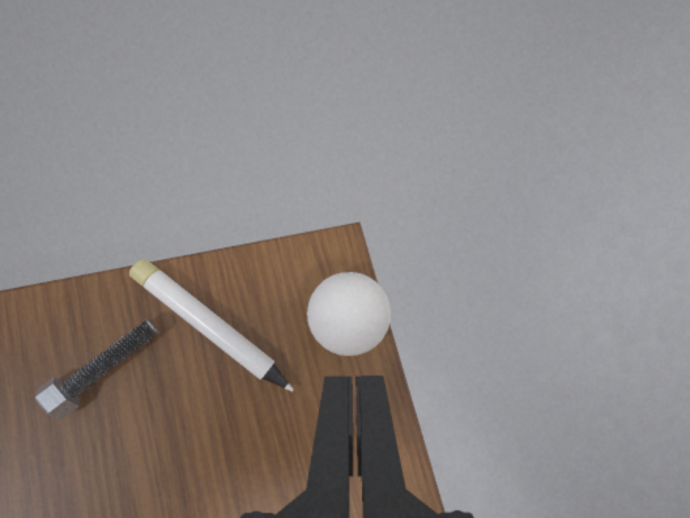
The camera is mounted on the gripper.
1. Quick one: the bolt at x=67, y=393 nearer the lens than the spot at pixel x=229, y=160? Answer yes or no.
yes
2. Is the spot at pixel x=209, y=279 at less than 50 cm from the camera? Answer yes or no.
yes
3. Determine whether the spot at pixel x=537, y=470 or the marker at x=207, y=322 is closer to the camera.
the marker at x=207, y=322
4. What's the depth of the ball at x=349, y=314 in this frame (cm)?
roughly 19.2 cm
